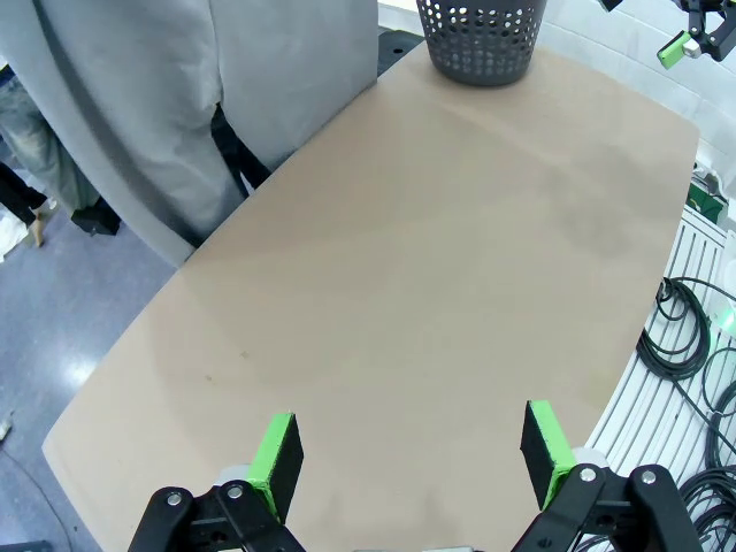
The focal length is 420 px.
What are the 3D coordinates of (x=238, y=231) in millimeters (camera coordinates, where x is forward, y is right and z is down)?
(609, -193, -75)

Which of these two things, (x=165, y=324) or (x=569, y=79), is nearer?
(x=165, y=324)

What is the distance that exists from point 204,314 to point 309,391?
0.193 metres

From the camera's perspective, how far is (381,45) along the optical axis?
1.308m

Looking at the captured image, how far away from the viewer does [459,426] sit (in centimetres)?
44.5

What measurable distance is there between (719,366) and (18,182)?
9.345ft

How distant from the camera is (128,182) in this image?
474mm

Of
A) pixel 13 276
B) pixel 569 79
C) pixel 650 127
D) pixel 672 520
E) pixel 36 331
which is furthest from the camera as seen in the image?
pixel 13 276

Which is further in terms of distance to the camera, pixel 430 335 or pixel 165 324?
pixel 165 324

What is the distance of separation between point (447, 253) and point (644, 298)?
28.3 cm

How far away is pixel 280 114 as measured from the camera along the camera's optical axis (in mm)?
585

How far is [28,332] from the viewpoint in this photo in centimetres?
164.6

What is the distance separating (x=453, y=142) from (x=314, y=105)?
0.232 m

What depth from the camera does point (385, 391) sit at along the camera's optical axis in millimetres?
476

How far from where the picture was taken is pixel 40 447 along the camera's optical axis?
1.361m

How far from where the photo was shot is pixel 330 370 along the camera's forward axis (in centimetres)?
49.6

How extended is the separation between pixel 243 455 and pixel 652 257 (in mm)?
612

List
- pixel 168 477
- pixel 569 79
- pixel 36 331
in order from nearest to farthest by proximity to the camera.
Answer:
pixel 168 477 → pixel 569 79 → pixel 36 331

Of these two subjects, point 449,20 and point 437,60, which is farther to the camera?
point 437,60

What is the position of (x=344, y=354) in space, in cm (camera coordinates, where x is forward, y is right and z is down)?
(50.2, -2.6, 9.0)

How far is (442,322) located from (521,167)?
0.924 feet

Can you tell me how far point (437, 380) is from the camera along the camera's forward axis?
47.3cm

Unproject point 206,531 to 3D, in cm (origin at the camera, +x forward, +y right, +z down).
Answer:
(8.4, -3.9, 6.2)
